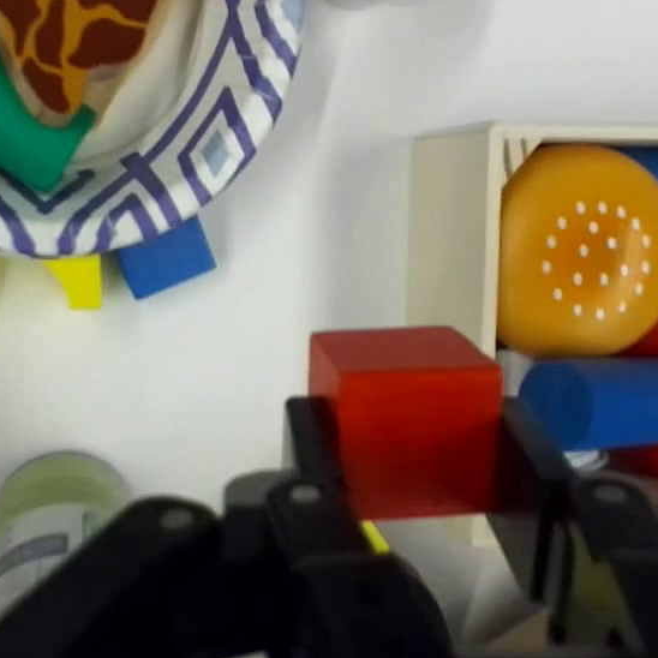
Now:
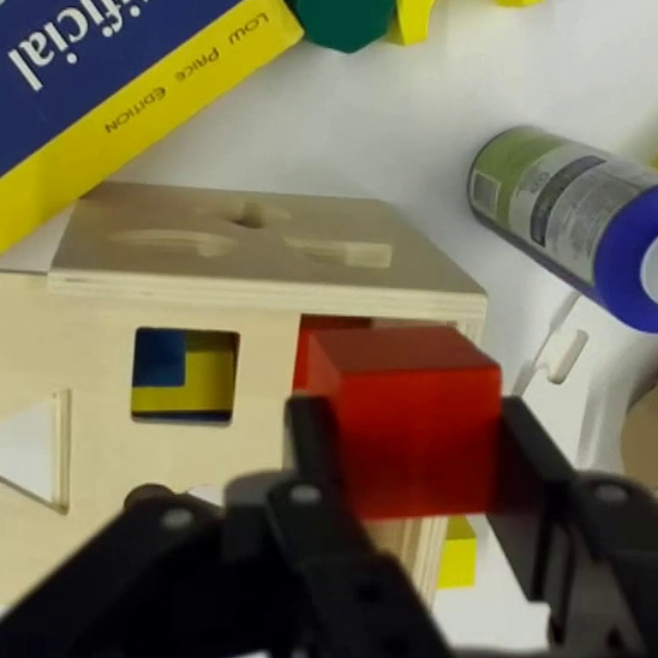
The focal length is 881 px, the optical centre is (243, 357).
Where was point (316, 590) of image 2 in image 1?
on the gripper
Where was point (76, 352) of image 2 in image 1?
out of view
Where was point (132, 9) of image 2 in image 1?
out of view
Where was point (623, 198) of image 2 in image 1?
hidden
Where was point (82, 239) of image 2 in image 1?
out of view
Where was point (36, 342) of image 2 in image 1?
out of view
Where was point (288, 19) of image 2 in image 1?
out of view
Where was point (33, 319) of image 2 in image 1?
out of view
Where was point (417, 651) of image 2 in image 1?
on the gripper
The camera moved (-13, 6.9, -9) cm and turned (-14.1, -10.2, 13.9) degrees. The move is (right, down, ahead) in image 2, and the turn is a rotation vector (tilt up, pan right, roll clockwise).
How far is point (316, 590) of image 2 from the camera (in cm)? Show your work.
In image 1: it moves with the camera, so can't triangulate
Depth ≈ 9.8 cm
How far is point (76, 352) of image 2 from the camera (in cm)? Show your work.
In image 1: out of view, so can't triangulate
Depth ≈ 28.8 cm
